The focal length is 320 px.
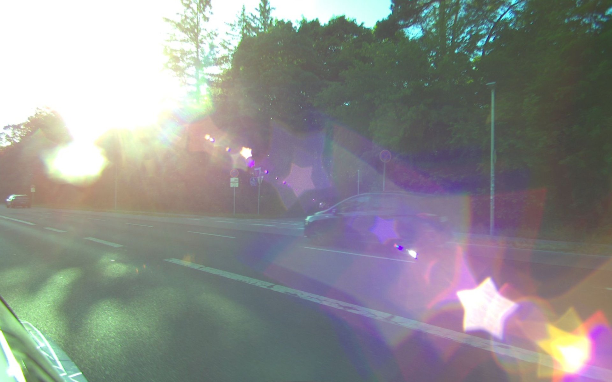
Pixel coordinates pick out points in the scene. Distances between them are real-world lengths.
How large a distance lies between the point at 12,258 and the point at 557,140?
1746 cm

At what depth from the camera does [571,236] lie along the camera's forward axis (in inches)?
433

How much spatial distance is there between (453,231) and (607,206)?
927 centimetres

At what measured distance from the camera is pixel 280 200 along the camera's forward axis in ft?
81.9

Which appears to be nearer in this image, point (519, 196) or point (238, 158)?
point (519, 196)

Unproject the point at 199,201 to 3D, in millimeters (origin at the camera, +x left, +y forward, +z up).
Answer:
(8963, 27894, -1005)

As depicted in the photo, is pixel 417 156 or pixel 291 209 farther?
pixel 291 209

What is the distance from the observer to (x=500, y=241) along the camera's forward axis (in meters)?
6.09

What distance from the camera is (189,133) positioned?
29.6 metres

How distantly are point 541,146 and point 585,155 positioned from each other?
1.35 metres

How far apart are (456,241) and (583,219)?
8.86m

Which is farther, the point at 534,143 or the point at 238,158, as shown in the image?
the point at 238,158

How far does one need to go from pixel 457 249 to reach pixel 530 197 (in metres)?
8.73

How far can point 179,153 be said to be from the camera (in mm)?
28882

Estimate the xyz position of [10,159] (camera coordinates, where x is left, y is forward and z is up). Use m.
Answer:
(63.00, 68.81, 6.51)

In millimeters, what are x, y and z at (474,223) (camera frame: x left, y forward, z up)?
(-3404, 6259, -638)

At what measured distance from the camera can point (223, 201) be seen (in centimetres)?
2596

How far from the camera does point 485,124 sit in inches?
575

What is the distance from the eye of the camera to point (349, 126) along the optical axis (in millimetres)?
20262

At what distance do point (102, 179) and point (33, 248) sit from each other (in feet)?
113

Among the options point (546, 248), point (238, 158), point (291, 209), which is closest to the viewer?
point (546, 248)

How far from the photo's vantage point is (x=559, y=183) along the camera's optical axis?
42.0 feet

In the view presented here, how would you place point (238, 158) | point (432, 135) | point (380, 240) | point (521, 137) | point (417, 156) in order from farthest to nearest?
point (238, 158) → point (432, 135) → point (417, 156) → point (521, 137) → point (380, 240)
